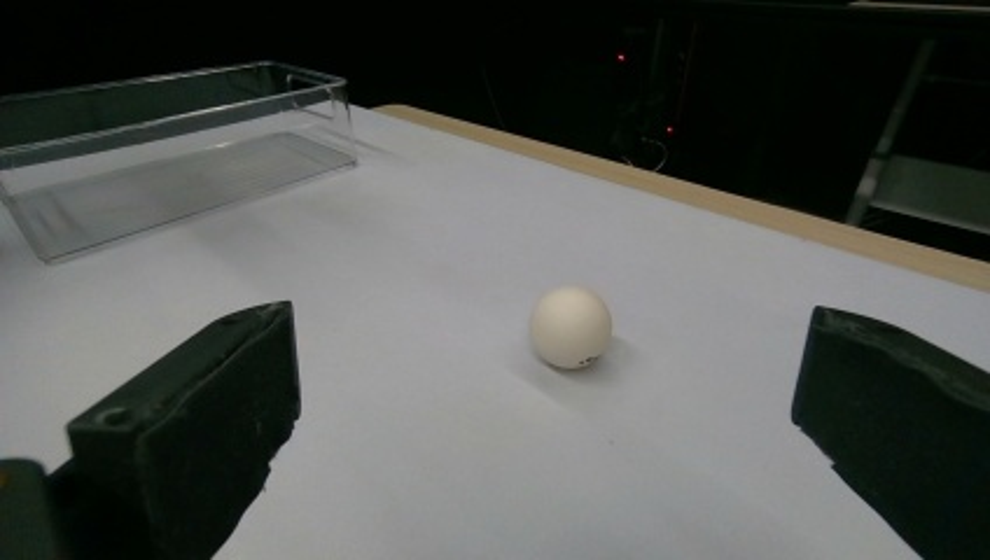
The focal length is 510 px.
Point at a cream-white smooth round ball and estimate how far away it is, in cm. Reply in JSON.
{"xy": [573, 318], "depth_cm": 23.0}
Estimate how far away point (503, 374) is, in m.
0.25
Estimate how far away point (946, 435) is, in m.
0.07
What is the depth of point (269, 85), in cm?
51.0
